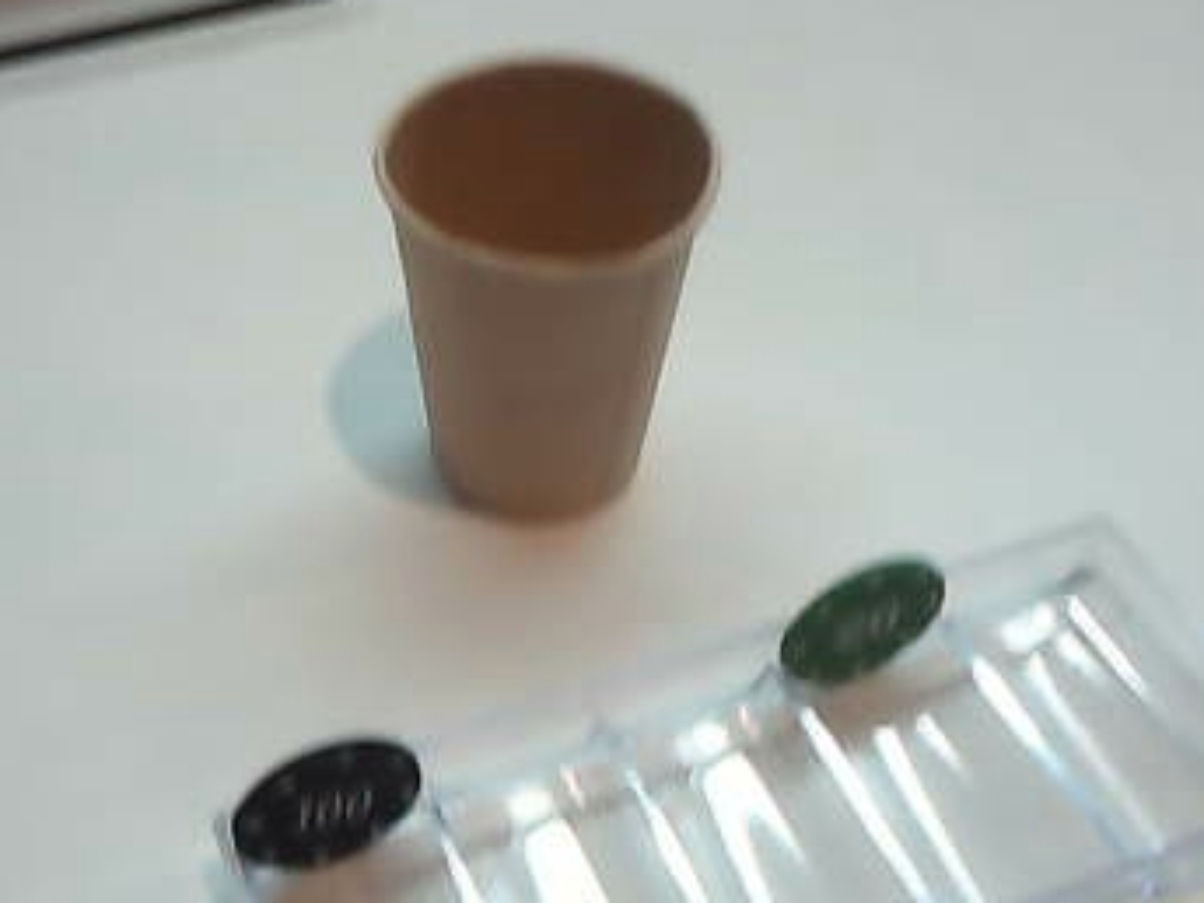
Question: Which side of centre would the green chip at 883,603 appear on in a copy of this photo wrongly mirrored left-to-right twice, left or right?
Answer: Right

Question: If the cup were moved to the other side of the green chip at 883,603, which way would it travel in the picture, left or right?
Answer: Right

